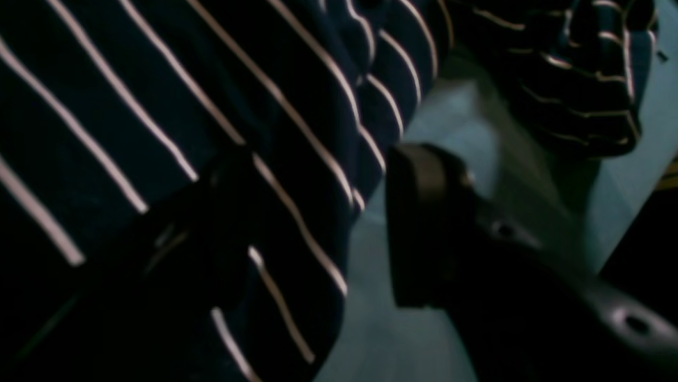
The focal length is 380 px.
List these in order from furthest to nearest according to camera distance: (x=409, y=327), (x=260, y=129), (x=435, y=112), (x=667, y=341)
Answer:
(x=435, y=112)
(x=409, y=327)
(x=260, y=129)
(x=667, y=341)

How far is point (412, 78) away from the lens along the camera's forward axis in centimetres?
23.0

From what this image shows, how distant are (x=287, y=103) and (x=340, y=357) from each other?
0.404 feet

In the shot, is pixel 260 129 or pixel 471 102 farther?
pixel 471 102

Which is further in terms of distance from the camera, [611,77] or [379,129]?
[611,77]

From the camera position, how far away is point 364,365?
188 mm

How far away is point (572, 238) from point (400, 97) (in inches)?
7.44

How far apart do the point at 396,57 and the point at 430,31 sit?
44 mm

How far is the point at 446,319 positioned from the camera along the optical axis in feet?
0.719

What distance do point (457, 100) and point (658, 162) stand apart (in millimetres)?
286

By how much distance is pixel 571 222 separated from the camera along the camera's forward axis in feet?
0.988

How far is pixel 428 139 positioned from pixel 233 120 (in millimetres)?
138

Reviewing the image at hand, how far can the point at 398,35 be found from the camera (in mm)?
227

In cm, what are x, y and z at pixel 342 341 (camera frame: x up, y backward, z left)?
(-7.5, -18.6, -0.2)

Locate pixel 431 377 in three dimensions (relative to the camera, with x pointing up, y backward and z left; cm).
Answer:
(-10.3, -20.4, -5.1)

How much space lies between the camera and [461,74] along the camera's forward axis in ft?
0.934

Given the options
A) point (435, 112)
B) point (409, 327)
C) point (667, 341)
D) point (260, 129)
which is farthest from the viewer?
point (435, 112)

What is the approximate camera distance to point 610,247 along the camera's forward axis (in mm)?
319

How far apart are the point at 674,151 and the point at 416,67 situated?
0.389 metres

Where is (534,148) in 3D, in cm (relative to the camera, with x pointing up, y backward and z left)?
(3.4, -30.5, -15.6)

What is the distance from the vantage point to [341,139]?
16.0 centimetres

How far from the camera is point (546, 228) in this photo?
11.23 inches

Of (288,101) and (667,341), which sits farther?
(288,101)
